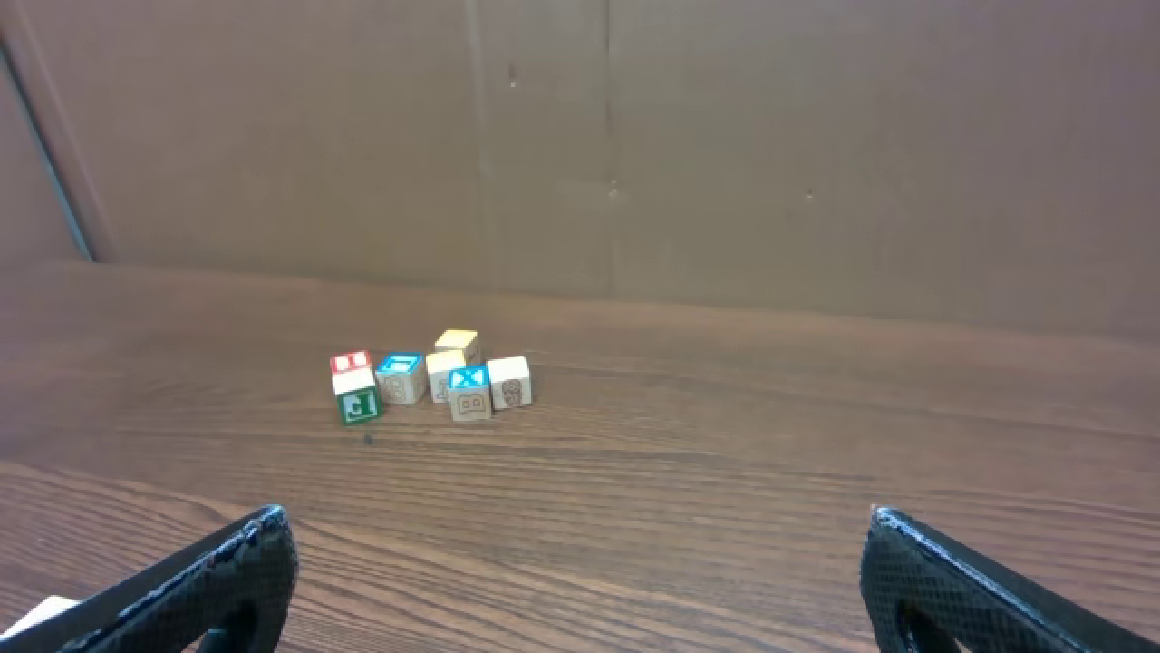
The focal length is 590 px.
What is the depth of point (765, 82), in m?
0.521
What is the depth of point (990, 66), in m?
0.469
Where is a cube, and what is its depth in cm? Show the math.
Location: (468, 390)
Endpoints: (469, 367), (469, 419)
Size in the image = 419 − 367 = 52 px
True size ≈ 4.0 cm
Distance = focal length × true size ÷ size in the image = 590 × 4.0 ÷ 52 = 45.4 cm
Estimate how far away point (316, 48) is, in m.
0.640
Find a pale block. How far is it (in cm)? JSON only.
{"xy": [457, 338], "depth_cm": 51.3}
